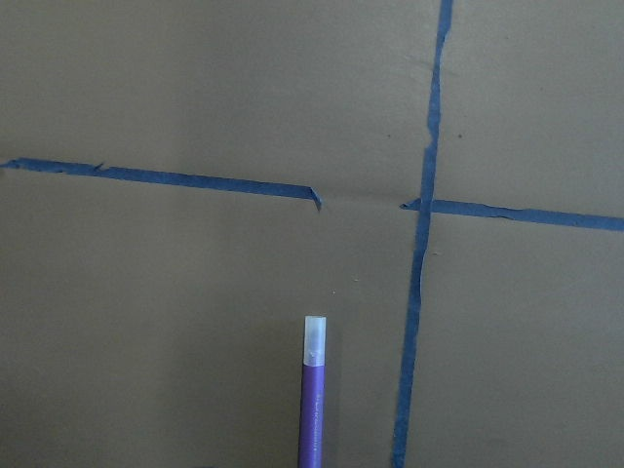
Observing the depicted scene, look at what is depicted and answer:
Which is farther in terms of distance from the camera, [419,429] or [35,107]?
[35,107]

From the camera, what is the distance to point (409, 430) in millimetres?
337

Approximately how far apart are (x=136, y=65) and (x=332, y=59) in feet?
0.540

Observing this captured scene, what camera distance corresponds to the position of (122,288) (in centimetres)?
36.1

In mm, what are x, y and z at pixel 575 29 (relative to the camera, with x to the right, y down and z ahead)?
(208, -161, 356)

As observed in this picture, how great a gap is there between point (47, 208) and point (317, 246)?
22.5 centimetres

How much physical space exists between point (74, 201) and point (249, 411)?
22.1 cm

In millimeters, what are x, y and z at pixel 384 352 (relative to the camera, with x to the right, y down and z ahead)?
(54, 91, 343)

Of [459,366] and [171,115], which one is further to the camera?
[171,115]

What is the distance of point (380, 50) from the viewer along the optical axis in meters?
0.365

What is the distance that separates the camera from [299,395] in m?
0.343

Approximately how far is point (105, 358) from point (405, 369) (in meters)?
0.234

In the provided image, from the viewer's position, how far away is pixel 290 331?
349 millimetres

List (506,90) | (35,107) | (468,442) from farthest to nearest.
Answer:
(35,107)
(506,90)
(468,442)

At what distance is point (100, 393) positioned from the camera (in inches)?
13.93

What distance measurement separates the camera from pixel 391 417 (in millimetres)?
338

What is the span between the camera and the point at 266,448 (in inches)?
13.45

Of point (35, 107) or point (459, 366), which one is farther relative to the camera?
point (35, 107)

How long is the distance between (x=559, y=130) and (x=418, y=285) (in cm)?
16.3

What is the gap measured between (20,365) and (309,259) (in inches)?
9.71

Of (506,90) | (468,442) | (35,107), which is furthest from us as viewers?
(35,107)

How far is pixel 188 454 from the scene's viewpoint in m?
0.345

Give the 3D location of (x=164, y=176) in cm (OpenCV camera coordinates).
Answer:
(-12.1, -4.5, 36.7)
